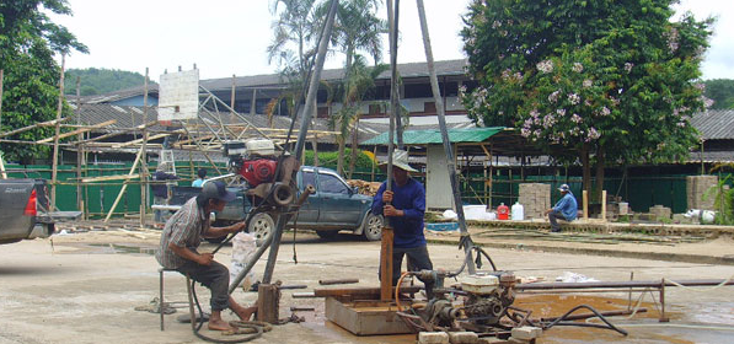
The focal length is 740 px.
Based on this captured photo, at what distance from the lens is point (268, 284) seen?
7.42 metres

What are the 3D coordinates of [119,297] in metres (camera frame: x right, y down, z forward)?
(-3.01, 1.54, 8.95)

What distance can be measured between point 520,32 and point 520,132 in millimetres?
3551

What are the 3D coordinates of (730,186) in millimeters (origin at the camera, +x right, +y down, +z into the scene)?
(13142, 511, 26815)

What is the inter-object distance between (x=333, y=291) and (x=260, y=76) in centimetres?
4318

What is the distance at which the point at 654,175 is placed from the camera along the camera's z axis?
29745mm

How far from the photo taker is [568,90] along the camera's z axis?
2314 cm

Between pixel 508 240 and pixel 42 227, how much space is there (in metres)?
11.4

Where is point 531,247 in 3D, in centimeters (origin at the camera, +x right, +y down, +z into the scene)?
(385, 177, 1728)

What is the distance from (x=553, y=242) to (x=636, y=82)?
7.97 metres

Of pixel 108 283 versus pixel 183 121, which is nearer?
pixel 108 283

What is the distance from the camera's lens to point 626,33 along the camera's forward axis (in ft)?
77.4

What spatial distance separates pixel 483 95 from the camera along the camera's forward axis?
26641mm

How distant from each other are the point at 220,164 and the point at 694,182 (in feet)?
56.4

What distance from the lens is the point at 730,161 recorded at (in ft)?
88.7

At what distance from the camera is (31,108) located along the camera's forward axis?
24856 mm

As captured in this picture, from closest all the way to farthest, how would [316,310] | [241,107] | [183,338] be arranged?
[183,338] < [316,310] < [241,107]

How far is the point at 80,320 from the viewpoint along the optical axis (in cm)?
745

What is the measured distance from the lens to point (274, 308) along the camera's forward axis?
739 cm

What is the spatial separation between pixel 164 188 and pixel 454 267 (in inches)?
453

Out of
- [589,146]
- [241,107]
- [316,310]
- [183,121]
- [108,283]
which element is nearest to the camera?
[316,310]

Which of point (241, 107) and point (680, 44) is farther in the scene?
point (241, 107)

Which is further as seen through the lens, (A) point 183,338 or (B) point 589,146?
(B) point 589,146
